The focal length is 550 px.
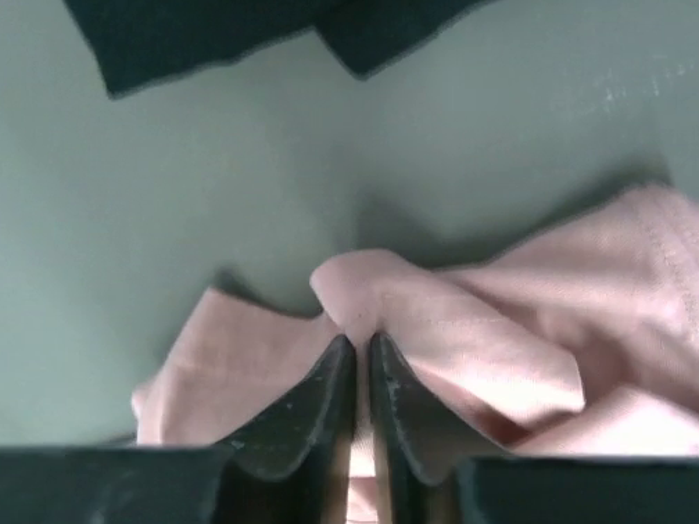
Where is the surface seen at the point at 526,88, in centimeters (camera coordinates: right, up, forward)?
(4.5, 4.4, 13.7)

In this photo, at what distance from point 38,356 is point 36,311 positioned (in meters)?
0.024

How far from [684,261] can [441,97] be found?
2.90 inches

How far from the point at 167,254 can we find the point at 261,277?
0.032 metres

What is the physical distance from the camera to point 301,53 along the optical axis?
0.142 m

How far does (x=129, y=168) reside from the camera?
0.167 m

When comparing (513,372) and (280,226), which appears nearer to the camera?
(513,372)

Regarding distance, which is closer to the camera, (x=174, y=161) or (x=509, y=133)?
(x=509, y=133)

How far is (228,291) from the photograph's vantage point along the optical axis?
7.27 inches

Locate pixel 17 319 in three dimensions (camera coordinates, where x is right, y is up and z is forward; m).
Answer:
(-0.124, -0.022, 0.206)

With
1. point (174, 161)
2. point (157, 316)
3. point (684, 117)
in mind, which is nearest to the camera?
point (684, 117)

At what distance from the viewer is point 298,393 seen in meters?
0.100

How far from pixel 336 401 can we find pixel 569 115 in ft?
0.314

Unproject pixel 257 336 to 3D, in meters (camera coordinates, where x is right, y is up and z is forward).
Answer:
(-0.031, -0.025, 0.182)

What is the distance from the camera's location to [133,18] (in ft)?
0.404

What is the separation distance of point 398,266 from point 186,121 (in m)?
0.073

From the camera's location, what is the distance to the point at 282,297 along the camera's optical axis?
182 mm

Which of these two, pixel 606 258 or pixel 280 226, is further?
pixel 280 226

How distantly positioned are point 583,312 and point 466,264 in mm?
37

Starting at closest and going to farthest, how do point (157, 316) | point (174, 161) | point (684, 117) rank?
1. point (684, 117)
2. point (174, 161)
3. point (157, 316)

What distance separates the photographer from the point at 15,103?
6.36 inches

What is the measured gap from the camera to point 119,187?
17.0 cm

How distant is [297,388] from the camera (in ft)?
0.336
